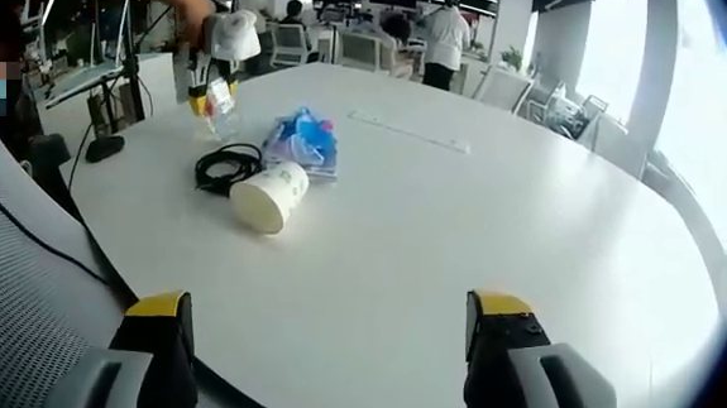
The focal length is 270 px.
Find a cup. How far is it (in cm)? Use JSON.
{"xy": [264, 198], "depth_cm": 28.5}
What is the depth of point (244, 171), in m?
0.402
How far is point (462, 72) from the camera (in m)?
2.596
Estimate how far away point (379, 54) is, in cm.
215.4
